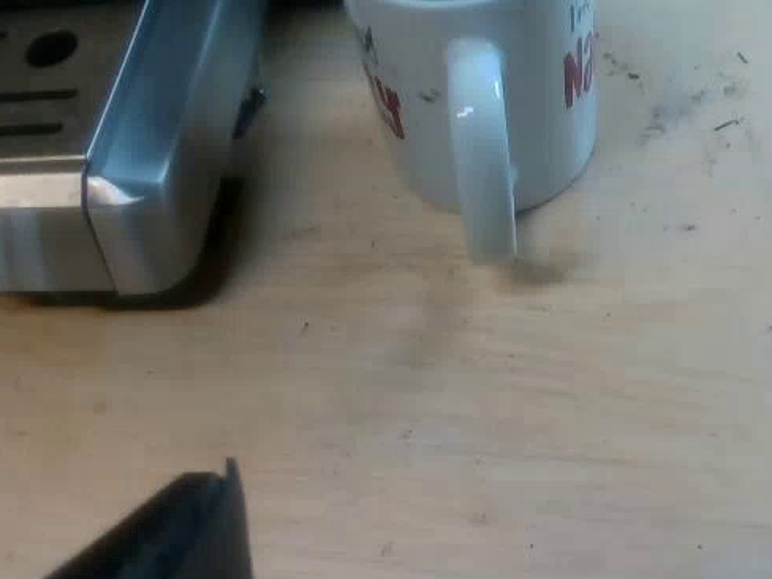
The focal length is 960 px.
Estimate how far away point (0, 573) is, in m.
0.300
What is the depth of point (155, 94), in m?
0.330
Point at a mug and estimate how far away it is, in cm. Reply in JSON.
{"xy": [467, 64], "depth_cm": 28.3}
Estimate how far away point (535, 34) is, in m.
0.295
